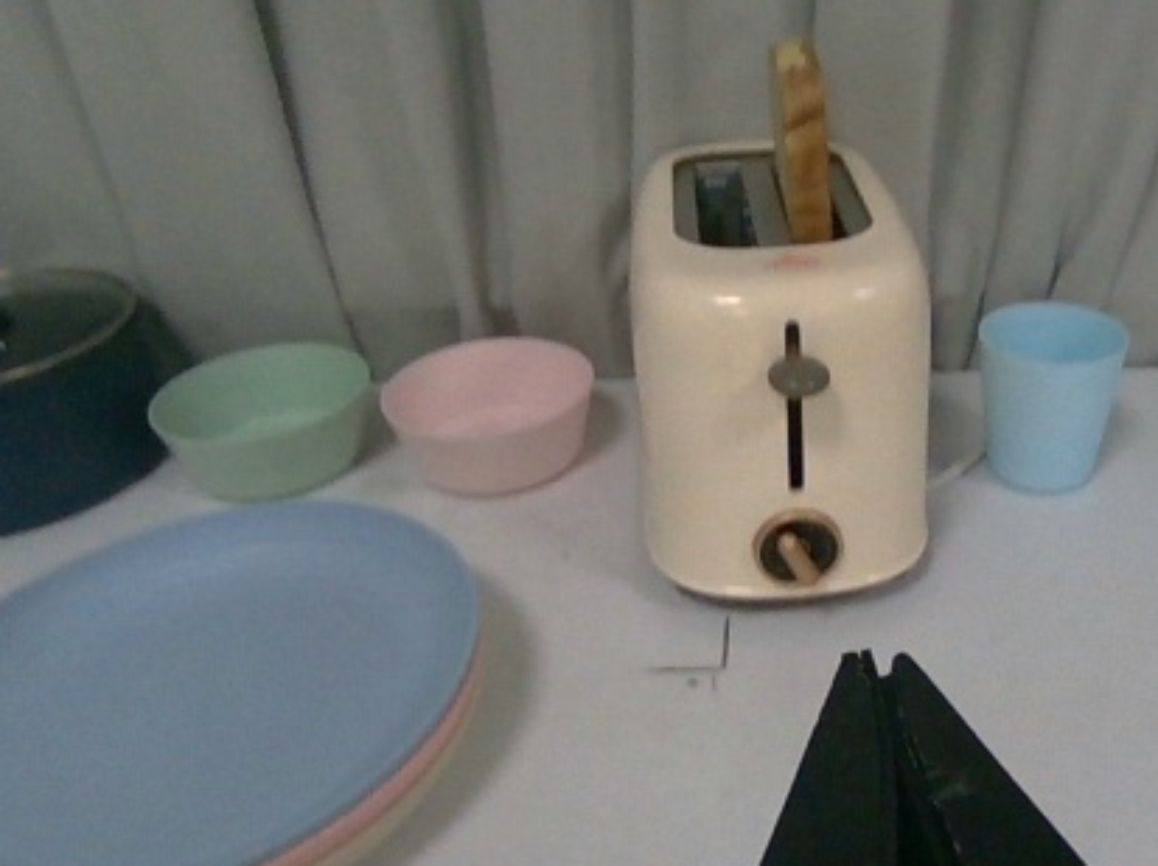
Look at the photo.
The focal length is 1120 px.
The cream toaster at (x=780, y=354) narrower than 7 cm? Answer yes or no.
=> No.
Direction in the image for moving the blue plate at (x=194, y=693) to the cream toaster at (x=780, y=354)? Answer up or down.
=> Up.
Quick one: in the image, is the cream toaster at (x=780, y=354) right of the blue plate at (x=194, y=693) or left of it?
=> Right.
